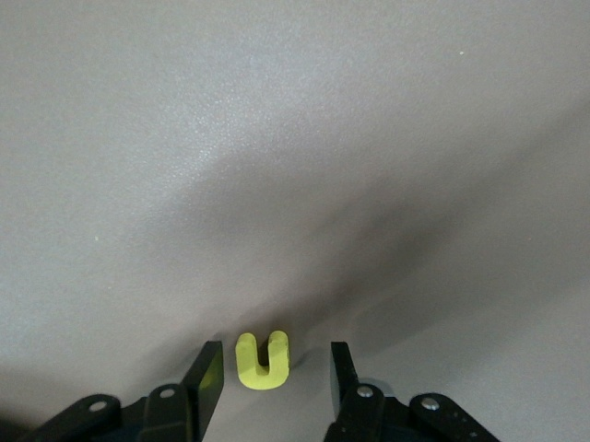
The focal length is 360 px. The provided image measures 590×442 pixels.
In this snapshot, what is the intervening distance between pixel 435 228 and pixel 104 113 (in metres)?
0.14

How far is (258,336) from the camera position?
0.528 ft

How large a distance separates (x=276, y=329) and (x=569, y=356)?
13.7 centimetres

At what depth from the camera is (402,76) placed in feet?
0.47

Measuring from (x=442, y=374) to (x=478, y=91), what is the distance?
0.13 meters

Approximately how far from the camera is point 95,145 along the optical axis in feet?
0.48

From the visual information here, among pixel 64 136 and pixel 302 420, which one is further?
pixel 302 420

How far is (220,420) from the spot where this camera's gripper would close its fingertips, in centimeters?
4.0

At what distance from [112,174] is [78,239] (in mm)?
32

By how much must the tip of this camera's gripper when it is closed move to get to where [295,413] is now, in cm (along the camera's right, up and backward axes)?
(0.9, -2.7, -0.4)

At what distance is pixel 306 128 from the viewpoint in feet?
0.48

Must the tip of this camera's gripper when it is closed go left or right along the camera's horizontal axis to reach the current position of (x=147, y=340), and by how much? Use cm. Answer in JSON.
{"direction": "left", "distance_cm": 5.8}

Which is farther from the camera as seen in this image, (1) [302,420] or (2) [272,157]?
(1) [302,420]

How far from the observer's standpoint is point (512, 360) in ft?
0.54

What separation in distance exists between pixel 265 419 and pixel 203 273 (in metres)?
0.08

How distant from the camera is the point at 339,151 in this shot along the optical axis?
14.7 cm

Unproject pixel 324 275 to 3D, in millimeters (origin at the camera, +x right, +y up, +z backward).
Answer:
(12, -22, -156)

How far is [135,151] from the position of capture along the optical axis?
14.6 cm

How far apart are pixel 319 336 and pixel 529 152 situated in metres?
0.12

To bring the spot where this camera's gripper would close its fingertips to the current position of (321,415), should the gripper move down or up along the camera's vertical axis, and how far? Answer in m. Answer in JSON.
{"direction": "down", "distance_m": 0.028}

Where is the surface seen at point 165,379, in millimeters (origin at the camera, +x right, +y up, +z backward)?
(-61, -72, -164)

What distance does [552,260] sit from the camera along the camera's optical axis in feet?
0.51

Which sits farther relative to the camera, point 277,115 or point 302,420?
point 302,420

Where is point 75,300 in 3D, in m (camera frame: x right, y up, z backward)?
(-0.099, -0.033, -0.157)

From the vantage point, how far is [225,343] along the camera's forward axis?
0.16 m
